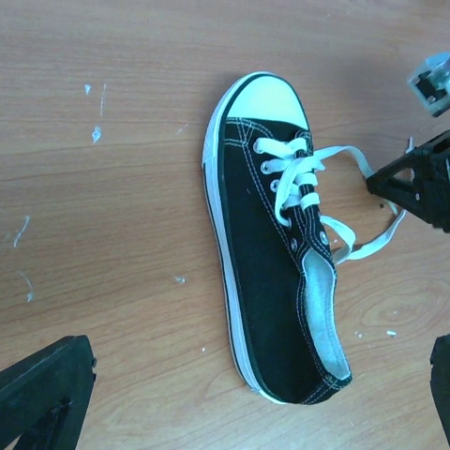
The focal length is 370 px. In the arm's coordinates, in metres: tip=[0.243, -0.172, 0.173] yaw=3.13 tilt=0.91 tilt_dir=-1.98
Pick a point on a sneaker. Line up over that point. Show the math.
Sneaker: at (261, 163)
Where the gripper would land: (148, 368)
Gap right in the picture ≈ 0.059 m
Gap up in the picture ≈ 0.144 m
Picture right, in the arm's axes = (cos(yaw), sin(yaw)) = (cos(3.13), sin(3.13)) = (-1.000, 0.012)
Picture up, in the arm's axes = (-sin(yaw), cos(yaw)) = (-0.012, -1.000)
Move = gap right * picture right + gap up * picture up = 0.059 * (-1.000, 0.012) + 0.144 * (-0.012, -1.000) = (-0.061, -0.143) m
New position = tip + move = (0.243, -0.172) + (-0.061, -0.143) = (0.182, -0.315) m
Length of the move = sqrt((-0.061)^2 + (-0.143)^2) = 0.155 m
Lined up before the move (within 0.02 m)? 0.155 >= 0.02, so no
